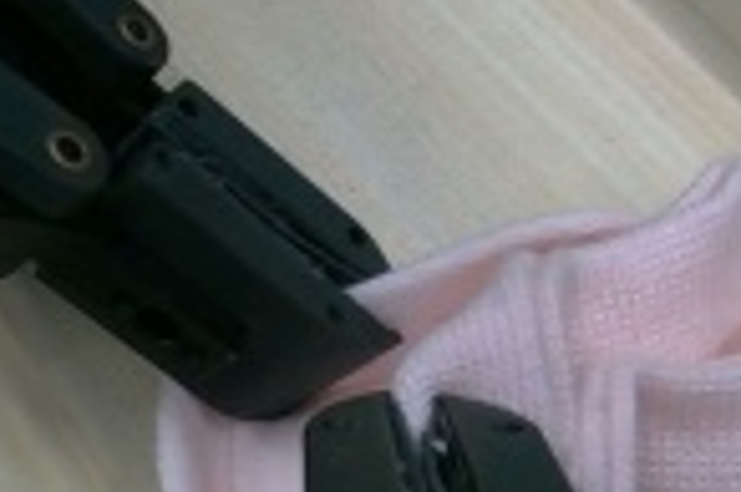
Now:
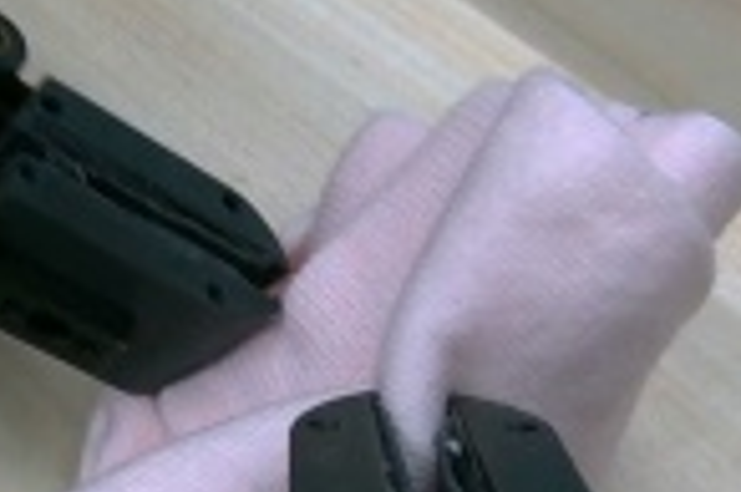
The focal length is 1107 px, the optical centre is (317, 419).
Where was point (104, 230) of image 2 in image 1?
moved
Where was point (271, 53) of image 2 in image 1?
[516, 103]
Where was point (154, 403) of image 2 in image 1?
hidden
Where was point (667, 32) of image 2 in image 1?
out of view
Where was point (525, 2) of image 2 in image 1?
out of view
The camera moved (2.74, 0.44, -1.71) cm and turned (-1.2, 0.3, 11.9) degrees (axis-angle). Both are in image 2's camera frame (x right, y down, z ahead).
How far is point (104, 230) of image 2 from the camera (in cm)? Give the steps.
Match in image 1: it moved, so can't triangulate
Depth ≈ 13.4 cm
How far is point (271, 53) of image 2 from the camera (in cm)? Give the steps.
Match in image 1: (516, 103)
Lens distortion: small
Corrected for the turn = (516, 103) rotated by (1.2, -0.3, -11.9) degrees = (439, 44)
Parallax in x = 439 - 271 = 168 px
Pixels from centre = 439 - 317 = 122 px
Depth = (focal length * move right - pixels from centre * move ahead) / parallax = (1107 * 2.74 - 122 * (-1.71)) / 168 = (3033.18 - (-208.62)) / 168 = 3241.8 / 168 = 19.3 cm
